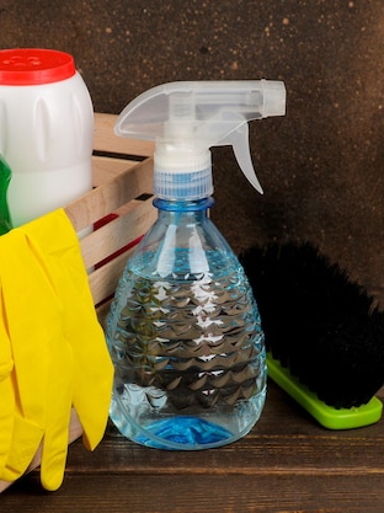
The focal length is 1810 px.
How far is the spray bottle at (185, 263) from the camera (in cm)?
108.2
